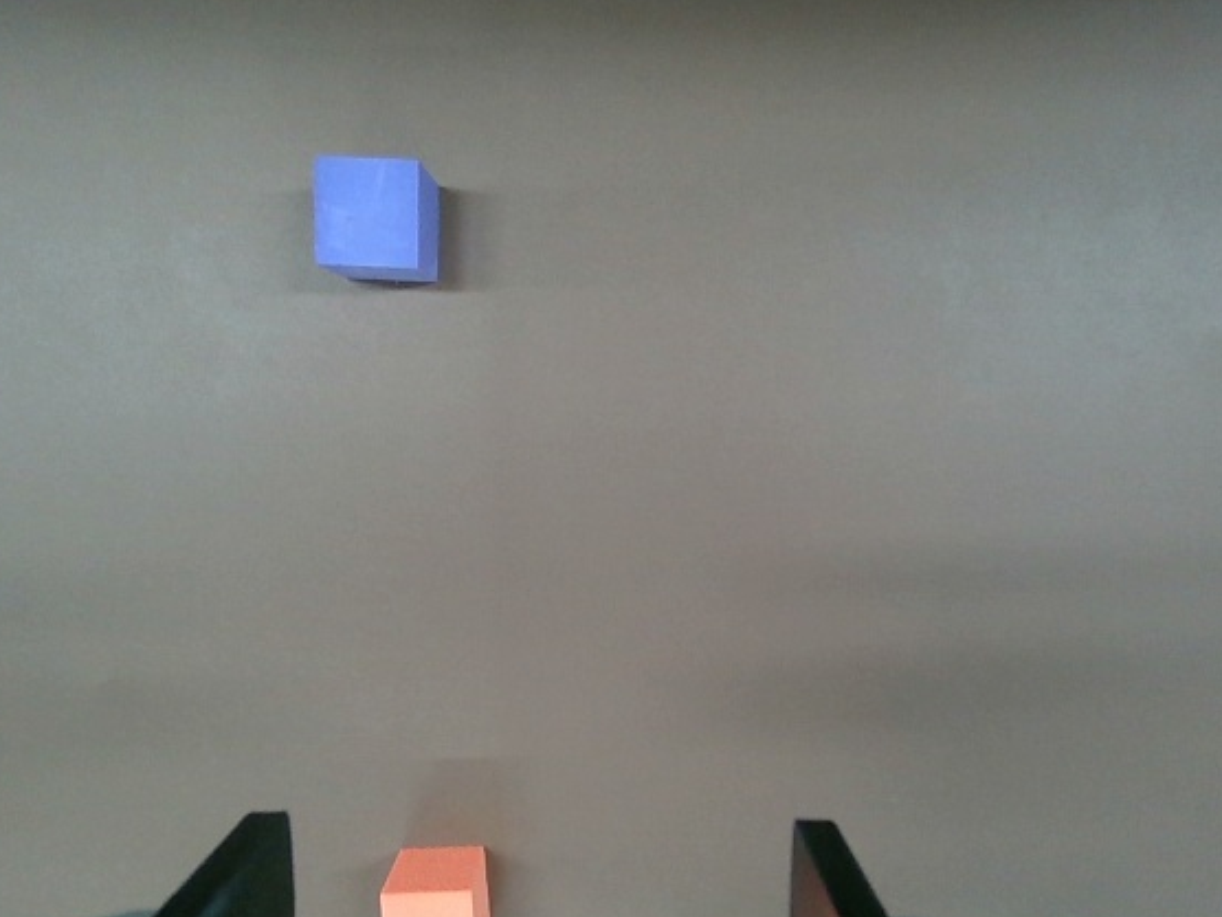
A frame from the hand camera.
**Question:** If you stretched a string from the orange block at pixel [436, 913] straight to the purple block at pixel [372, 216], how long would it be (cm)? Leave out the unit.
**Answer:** 43.3

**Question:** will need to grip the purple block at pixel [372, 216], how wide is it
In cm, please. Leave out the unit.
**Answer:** 7.3

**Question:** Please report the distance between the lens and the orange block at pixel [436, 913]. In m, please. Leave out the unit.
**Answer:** 0.550

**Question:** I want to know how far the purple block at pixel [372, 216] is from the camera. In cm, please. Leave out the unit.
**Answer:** 48.0

